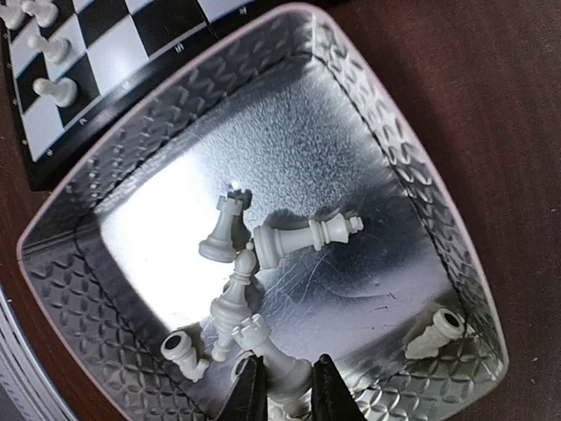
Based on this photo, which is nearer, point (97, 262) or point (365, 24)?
point (365, 24)

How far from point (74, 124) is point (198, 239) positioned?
0.092m

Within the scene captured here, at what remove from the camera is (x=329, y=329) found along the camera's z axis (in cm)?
14.1

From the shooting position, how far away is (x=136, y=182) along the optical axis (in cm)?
13.8

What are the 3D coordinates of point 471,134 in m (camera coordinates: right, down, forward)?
(0.092, -0.036, 0.124)

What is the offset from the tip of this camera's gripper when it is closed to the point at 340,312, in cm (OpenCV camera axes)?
(2.6, -0.3, 4.7)

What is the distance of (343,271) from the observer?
0.137 m

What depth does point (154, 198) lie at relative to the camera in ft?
0.456

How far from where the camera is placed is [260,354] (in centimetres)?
8.3

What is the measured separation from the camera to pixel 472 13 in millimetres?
114

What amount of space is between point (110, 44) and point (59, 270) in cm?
12.1

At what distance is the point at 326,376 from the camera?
0.074 meters

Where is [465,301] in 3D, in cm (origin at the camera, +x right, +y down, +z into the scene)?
(8.9, 4.6, 12.4)

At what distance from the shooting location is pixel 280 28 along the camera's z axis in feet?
0.294

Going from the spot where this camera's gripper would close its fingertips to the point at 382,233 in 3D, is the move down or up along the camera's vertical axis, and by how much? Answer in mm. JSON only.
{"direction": "up", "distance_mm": 43}

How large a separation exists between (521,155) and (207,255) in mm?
168

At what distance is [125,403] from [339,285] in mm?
126

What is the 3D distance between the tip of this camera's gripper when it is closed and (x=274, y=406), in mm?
75

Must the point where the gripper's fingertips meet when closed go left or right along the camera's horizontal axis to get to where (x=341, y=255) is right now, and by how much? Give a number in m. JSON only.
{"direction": "right", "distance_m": 0.024}

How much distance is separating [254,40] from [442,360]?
0.559ft

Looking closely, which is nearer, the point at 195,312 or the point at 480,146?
the point at 480,146

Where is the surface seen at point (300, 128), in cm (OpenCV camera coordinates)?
(0.7, -3.5, 12.9)

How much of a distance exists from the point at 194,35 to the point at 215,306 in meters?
0.122

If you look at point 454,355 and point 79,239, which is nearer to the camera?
point 454,355

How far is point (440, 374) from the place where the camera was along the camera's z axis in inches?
4.73
